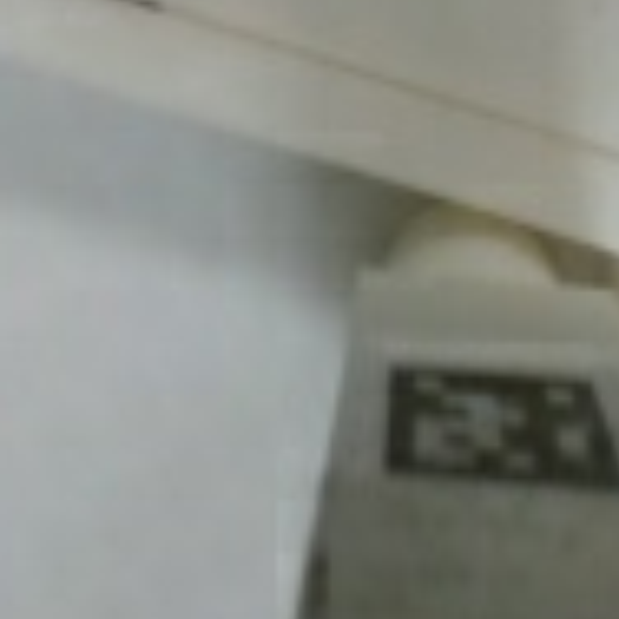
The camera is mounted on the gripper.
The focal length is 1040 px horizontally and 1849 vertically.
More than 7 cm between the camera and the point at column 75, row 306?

yes

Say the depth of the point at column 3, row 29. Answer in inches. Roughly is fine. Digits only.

5

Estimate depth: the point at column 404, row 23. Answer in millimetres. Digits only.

125

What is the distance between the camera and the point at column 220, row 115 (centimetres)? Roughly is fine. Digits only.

13

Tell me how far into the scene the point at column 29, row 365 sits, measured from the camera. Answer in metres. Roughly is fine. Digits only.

0.16

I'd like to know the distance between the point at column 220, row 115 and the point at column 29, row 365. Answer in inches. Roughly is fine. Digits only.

2

